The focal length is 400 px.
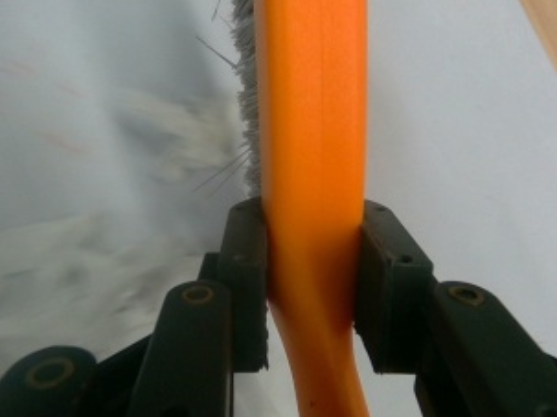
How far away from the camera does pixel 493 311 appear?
0.067 m

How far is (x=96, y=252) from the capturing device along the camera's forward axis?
16.0 cm

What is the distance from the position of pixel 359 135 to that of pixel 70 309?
5.10 inches

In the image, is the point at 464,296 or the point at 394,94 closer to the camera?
the point at 464,296

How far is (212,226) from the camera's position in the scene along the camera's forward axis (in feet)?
0.577

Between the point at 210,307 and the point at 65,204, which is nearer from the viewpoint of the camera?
the point at 210,307

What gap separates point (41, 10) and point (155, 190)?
94 millimetres

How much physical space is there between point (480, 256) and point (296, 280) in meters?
0.160

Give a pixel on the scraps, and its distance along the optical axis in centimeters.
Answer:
(67, 237), 15.8 centimeters

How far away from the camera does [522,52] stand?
0.811 ft

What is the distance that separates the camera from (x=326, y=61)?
81 millimetres

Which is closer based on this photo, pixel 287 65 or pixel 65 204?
pixel 287 65

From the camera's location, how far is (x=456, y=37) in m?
0.234

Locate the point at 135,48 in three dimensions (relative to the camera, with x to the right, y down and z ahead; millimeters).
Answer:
(-66, -73, 181)

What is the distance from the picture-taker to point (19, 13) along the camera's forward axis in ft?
0.555

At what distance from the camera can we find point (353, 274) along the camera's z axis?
0.092 m

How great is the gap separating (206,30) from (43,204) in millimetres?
109

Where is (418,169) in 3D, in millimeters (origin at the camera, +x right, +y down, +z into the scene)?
(73, -20, 211)

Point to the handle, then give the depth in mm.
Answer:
(315, 173), 86 mm
